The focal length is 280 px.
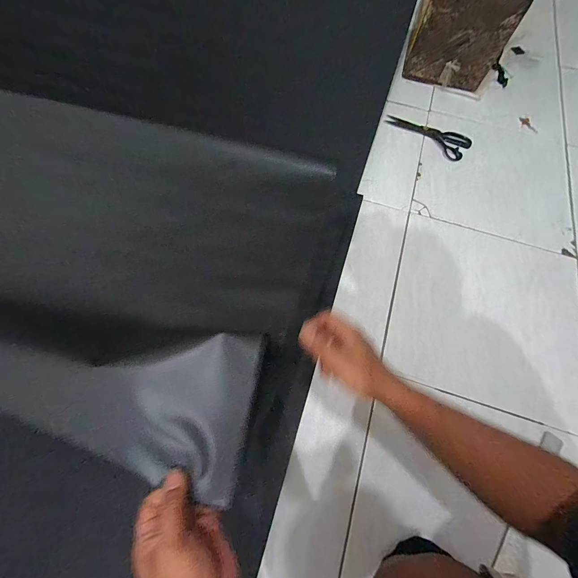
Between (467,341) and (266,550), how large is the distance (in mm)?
520

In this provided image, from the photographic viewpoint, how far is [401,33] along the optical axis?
745mm

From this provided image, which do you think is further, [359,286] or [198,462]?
[359,286]

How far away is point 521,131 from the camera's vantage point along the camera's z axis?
82.5 centimetres

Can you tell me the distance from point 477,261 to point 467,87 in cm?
59.0

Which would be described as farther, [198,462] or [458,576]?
[198,462]

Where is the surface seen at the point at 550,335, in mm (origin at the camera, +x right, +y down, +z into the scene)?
(545, 98, 593)

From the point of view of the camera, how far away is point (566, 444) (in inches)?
19.97

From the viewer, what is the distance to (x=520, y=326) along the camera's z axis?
597mm

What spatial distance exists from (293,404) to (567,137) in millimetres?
1074

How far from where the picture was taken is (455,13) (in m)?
0.727

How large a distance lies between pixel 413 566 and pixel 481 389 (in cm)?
42.0

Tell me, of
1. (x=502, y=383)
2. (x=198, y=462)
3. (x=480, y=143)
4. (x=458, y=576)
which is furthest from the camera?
(x=480, y=143)

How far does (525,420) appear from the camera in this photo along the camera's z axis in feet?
1.721

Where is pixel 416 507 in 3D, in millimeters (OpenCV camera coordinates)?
(210, 362, 471)

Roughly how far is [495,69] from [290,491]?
1236 mm

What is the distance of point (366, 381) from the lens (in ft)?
1.070

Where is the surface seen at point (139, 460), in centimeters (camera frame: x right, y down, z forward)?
(-15.1, 17.3, 28.6)

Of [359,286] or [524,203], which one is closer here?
[359,286]

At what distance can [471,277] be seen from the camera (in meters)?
0.636

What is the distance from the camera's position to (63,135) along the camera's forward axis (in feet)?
2.469

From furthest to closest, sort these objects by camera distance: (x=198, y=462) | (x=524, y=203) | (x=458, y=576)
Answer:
(x=524, y=203) → (x=198, y=462) → (x=458, y=576)

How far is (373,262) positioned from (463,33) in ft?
2.240
